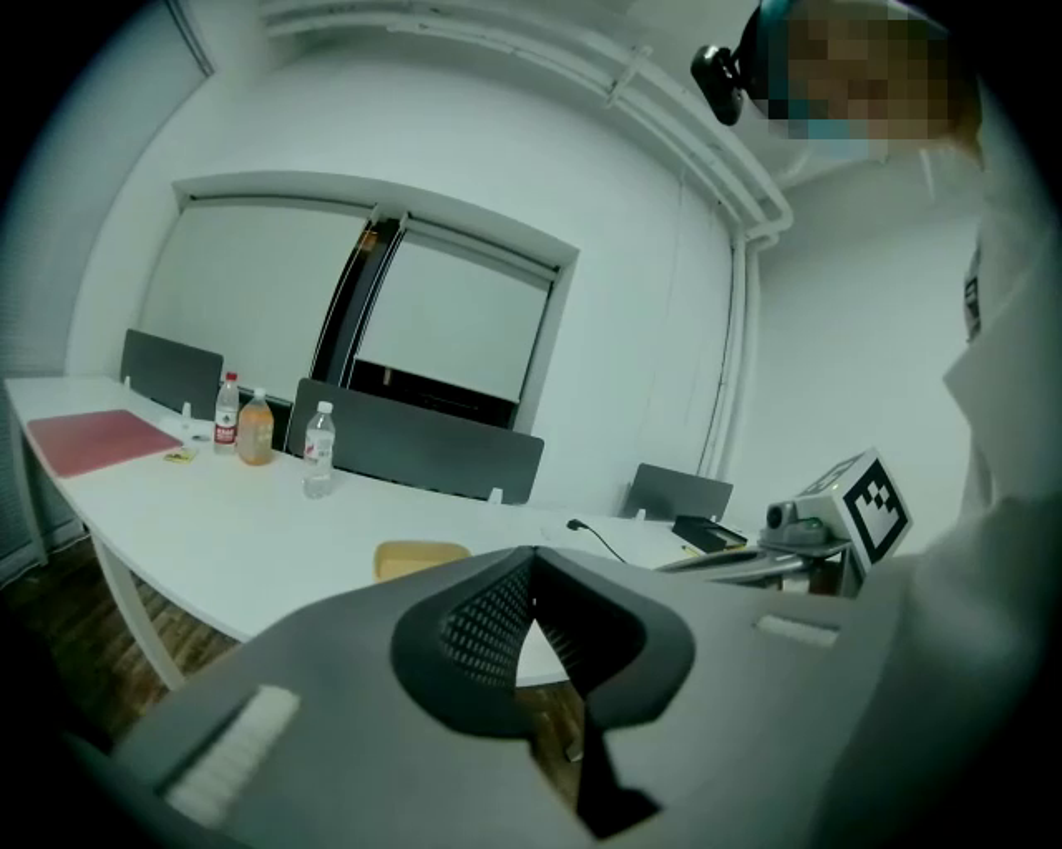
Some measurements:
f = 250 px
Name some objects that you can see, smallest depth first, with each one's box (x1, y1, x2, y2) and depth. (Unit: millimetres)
yellow tray: [373, 541, 471, 582]; 380 mm
clear plastic bottle: [304, 401, 335, 499]; 459 mm
gray desk divider: [287, 380, 544, 504]; 677 mm
white window blind: [357, 232, 551, 403]; 970 mm
gray desk divider: [621, 464, 733, 521]; 1019 mm

